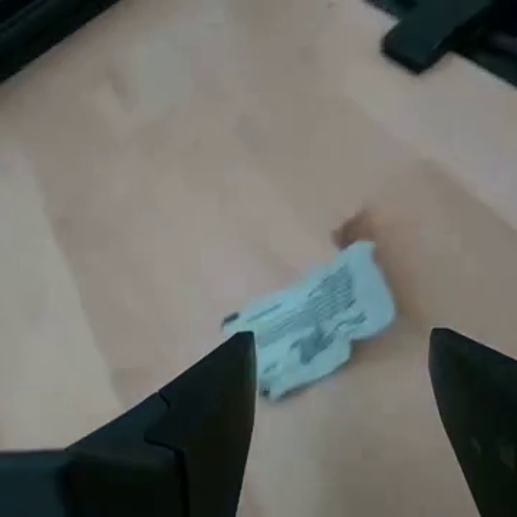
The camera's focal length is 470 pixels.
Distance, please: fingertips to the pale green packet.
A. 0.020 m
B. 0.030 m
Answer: B
